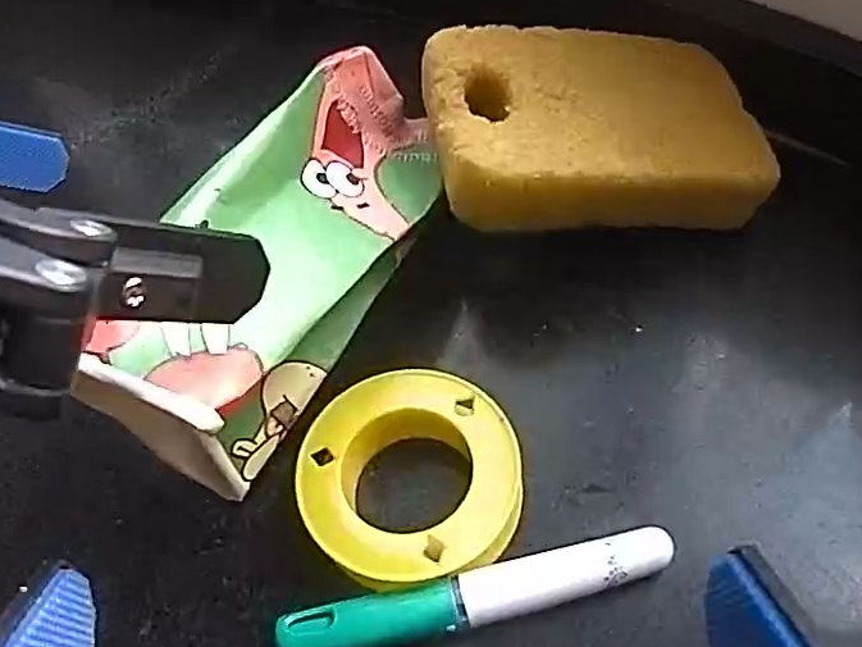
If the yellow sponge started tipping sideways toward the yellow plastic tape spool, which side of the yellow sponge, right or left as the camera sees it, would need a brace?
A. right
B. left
B
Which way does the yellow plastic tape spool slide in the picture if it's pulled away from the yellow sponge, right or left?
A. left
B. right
A
